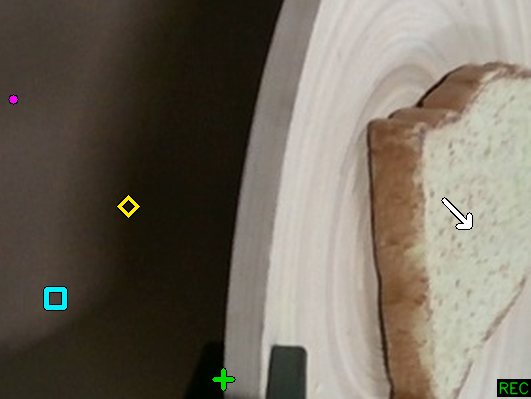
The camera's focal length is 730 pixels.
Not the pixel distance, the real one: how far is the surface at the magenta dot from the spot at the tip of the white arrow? Around 6.7 inches, point to point.
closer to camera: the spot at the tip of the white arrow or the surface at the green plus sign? That would be the surface at the green plus sign.
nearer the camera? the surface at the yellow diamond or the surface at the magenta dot Should be the surface at the magenta dot.
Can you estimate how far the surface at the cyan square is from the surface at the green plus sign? Close to 2.1 inches.
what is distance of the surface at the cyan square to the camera It's about 7.1 inches away.
